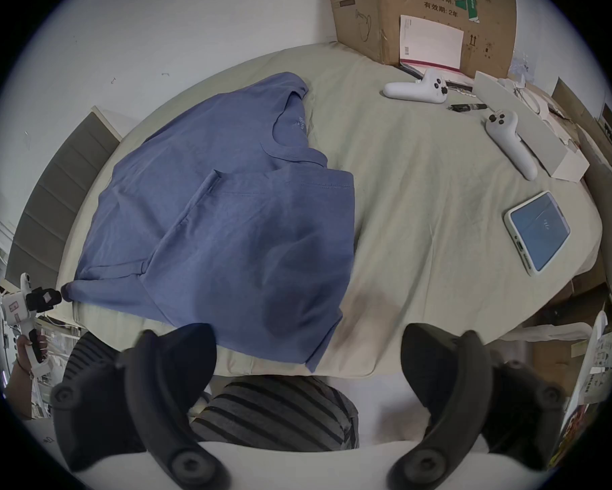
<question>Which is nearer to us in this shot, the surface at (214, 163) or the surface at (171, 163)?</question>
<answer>surface at (214, 163)</answer>
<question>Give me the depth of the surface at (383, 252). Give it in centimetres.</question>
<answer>14.7</answer>
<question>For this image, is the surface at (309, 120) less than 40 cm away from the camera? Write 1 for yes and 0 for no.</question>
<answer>1</answer>
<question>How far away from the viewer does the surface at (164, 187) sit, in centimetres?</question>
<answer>23.8</answer>
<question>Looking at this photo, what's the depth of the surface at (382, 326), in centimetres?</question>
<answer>13.0</answer>
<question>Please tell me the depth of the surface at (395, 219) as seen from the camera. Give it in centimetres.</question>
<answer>15.2</answer>
